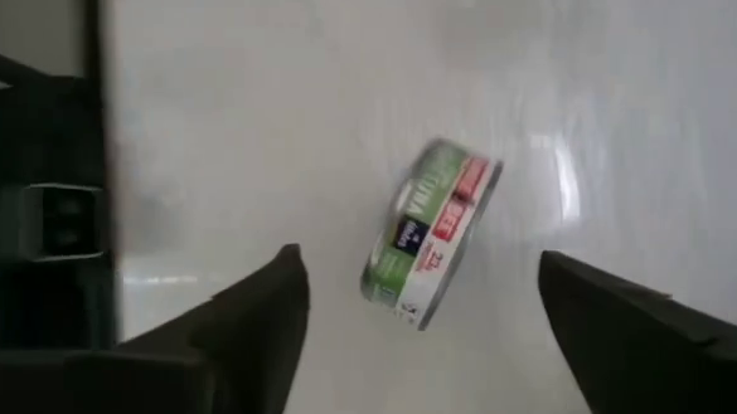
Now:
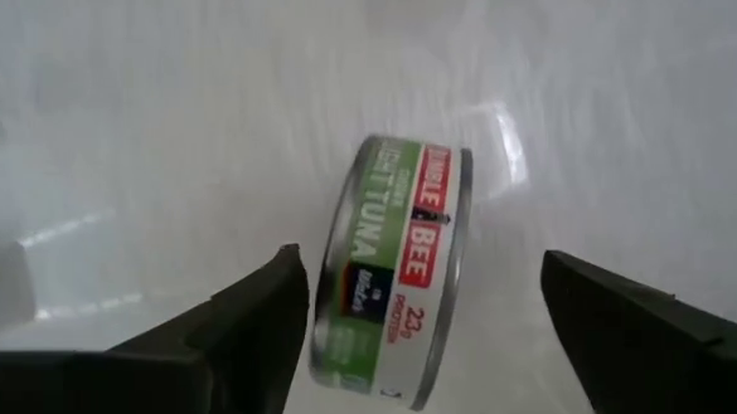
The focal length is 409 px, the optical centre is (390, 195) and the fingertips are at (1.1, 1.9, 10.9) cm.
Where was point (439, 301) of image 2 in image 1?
[454, 252]
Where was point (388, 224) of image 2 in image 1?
[433, 197]
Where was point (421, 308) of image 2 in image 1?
[441, 253]
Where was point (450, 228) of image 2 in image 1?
[473, 209]
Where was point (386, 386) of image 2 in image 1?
[406, 302]
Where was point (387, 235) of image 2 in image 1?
[431, 204]
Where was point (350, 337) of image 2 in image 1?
[393, 262]
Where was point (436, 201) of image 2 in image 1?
[468, 190]
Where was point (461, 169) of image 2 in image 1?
[493, 173]
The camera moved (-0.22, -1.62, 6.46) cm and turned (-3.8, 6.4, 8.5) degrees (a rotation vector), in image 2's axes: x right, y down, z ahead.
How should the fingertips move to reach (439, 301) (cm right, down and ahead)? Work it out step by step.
Match in image 1: (454, 252)
Lens distortion: small
With the camera's turn undone = (454, 252) rotated by (3.8, -6.4, -8.5) degrees = (413, 218)
Shift in y = 218 - 301 = -83 px
Pixels from centre = 218 - 195 = 23 px
Depth = (focal length × move down - pixels from centre × move ahead) / shift = (409 × (-1.62) - 23 × 6.46) / (-83) = (-662.58 - 148.58) / (-83) = -811.16 / (-83) = 9.8 cm
Right of the camera = (x - centre x) × depth / focal length = (439 - 390) × 9.8 / 409 = 1.2 cm
Down from the camera = (y - centre y) × depth / focal length = (301 - 195) × 9.8 / 409 = 2.5 cm
Offset = (right, down, depth) - fingertips = (1.2, 2.5, 9.8) - (1.1, 1.9, 10.9) = (0.1, 0.6, -1.1) cm
Between the fingers? yes
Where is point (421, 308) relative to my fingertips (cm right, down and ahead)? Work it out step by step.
Match in image 1: (441, 253)
Lens distortion: small
With the camera's turn undone = (441, 253) rotated by (3.8, -6.4, -8.5) degrees = (401, 221)
Shift in y = 221 - 308 = -87 px
Pixels from centre = 221 - 195 = 26 px
Depth = (focal length × move down - pixels from centre × move ahead) / shift = (409 × (-1.62) - 26 × 6.46) / (-87) = (-662.58 - 167.96) / (-87) = -830.54 / (-87) = 9.5 cm
Right of the camera = (x - centre x) × depth / focal length = (421 - 390) × 9.5 / 409 = 0.7 cm
Down from the camera = (y - centre y) × depth / focal length = (308 - 195) × 9.5 / 409 = 2.6 cm
Offset = (right, down, depth) - fingertips = (0.7, 2.6, 9.5) - (1.1, 1.9, 10.9) = (-0.4, 0.7, -1.4) cm
Between the fingers? yes
